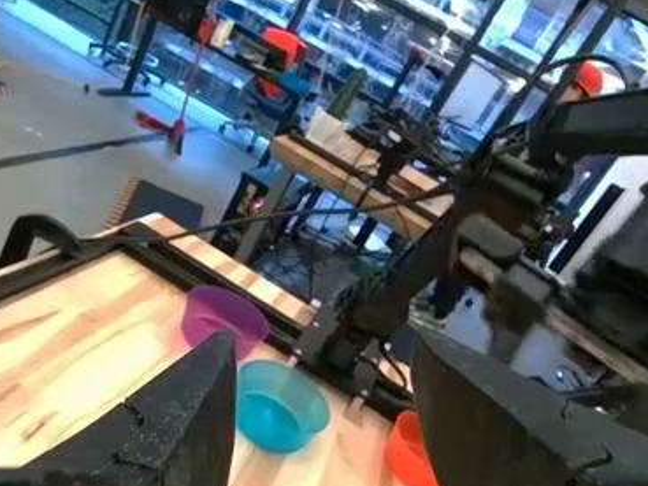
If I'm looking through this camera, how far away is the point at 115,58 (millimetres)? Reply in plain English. The point at 115,58 is at a depth of 5086 millimetres.
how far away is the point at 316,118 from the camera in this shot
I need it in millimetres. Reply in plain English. From the viewpoint of this photo, the point at 316,118 is 2517 millimetres away.
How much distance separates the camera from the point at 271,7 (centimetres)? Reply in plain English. Along the camera's viewing axis, the point at 271,7 is 467.6 centimetres out.
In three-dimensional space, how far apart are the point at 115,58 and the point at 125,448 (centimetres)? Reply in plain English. The segment joining the point at 115,58 and the point at 125,448 has a length of 564.0 centimetres.
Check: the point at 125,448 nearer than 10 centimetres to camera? Yes.
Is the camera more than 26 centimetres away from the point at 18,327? Yes.
